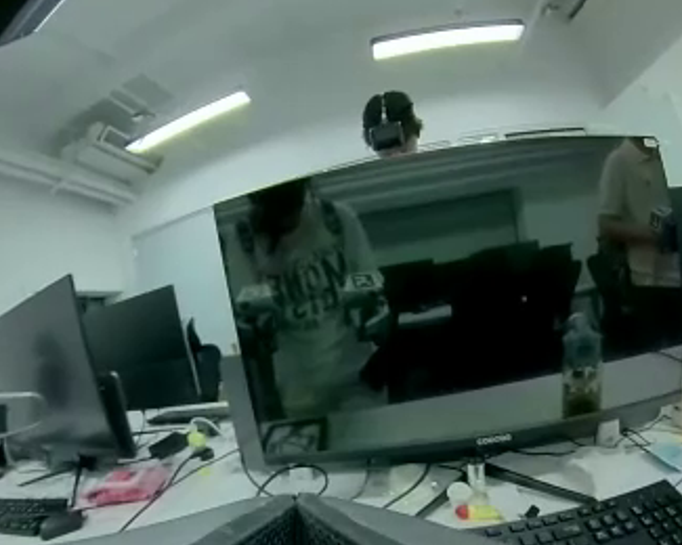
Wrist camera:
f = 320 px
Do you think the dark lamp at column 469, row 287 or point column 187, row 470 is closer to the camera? not in view
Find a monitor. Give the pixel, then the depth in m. column 452, row 300, 0.36 metres
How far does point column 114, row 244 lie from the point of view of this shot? 3.34 metres
